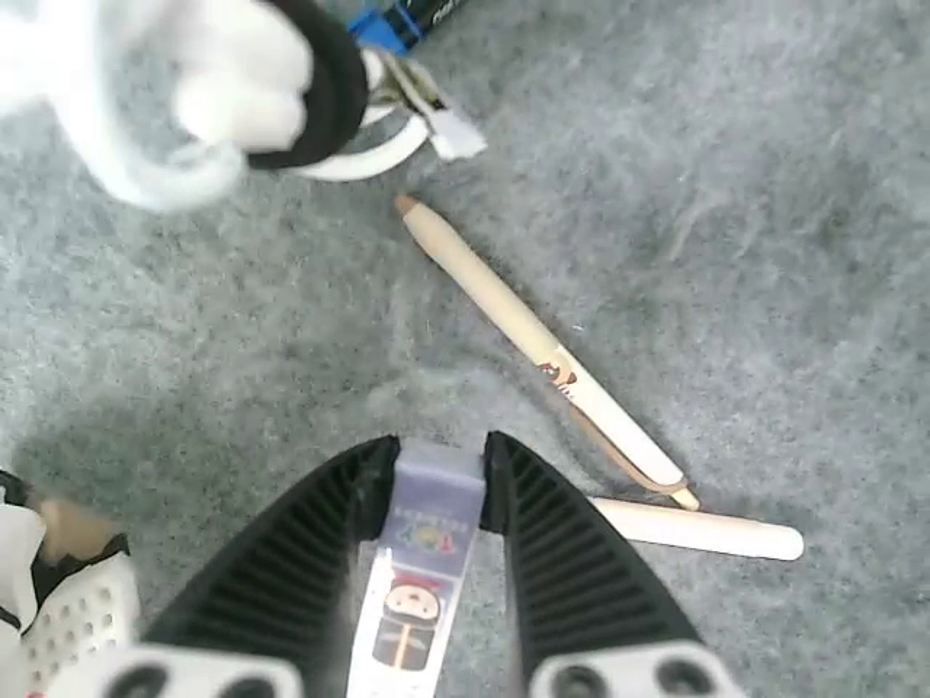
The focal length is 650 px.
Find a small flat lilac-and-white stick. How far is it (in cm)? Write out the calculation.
Pixel: (414, 582)
Opposite edges: (372, 565), (461, 586)
Span in the image = sqrt((461 - 372)**2 + (586 - 565)**2) = 91 px
True span ~ 1.7 cm
Distance = focal length * true span / span in the image = 650 * 1.7 / 91 = 12.1 cm
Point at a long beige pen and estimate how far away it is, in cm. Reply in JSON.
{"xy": [523, 335], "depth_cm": 21.2}
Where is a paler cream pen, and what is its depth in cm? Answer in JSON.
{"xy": [696, 530], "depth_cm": 22.6}
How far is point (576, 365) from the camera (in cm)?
21.4
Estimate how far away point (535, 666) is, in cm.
8.0
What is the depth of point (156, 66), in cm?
19.5
